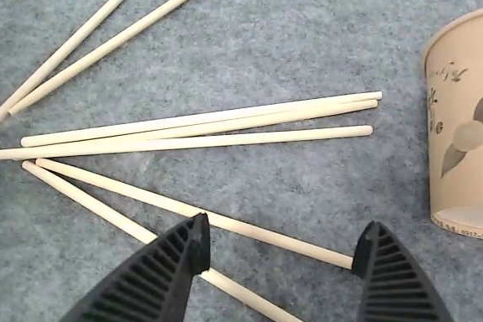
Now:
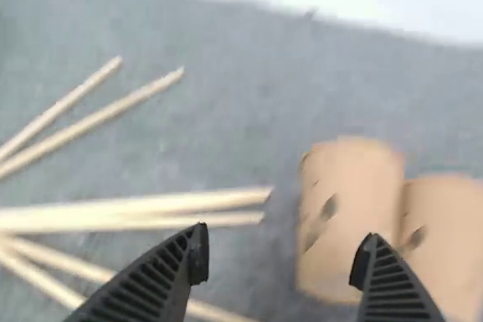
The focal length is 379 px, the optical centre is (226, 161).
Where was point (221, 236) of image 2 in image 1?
[317, 153]
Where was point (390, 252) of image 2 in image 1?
on the gripper
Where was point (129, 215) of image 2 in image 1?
[199, 131]
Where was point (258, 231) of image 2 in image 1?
[368, 145]
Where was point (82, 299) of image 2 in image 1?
[152, 232]
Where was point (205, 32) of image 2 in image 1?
out of view
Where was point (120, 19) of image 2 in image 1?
out of view
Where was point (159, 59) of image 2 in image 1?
out of view
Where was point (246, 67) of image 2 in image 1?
out of view
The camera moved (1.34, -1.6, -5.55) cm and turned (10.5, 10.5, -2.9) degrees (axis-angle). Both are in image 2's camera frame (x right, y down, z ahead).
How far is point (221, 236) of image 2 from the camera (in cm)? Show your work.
In image 1: (317, 153)
Lens distortion: small
Corrected for the turn = (317, 153) rotated by (-10.5, -10.5, 2.9) degrees = (245, 225)
Shift in x = 245 - 221 = 24 px
Pixels from centre = 245 - 226 = 19 px
Depth = (focal length * move right - pixels from centre * move ahead) / shift = (379 * 1.34 - 19 * (-5.55)) / 24 = (507.86 - (-105.45)) / 24 = 613.31 / 24 = 25.6 cm
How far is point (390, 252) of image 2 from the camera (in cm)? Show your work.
In image 1: it moves with the camera, so can't triangulate
Depth by eye: about 11.0 cm
